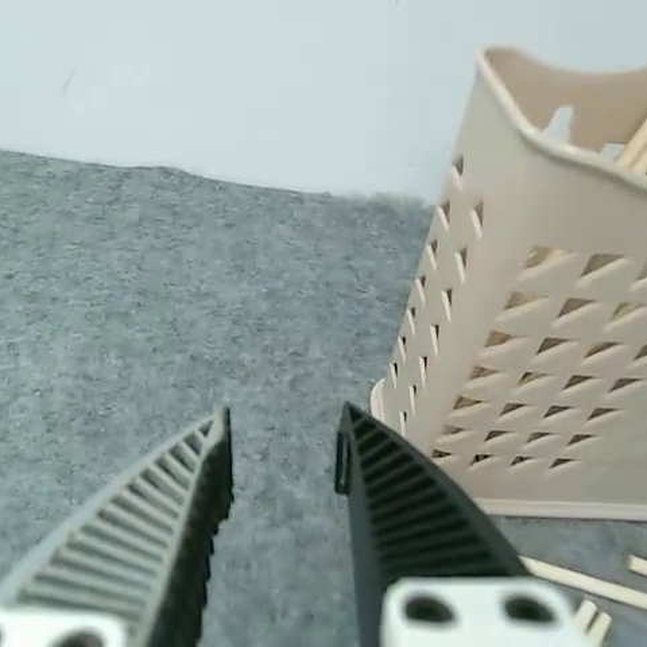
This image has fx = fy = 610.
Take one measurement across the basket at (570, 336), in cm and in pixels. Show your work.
Real span: about 16.1 cm
Opposite edges: (550, 66), (550, 516)
Apparent span = 516 - 66 = 450 px
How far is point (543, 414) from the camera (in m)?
0.224
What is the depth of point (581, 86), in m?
0.203
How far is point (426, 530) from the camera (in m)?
0.092
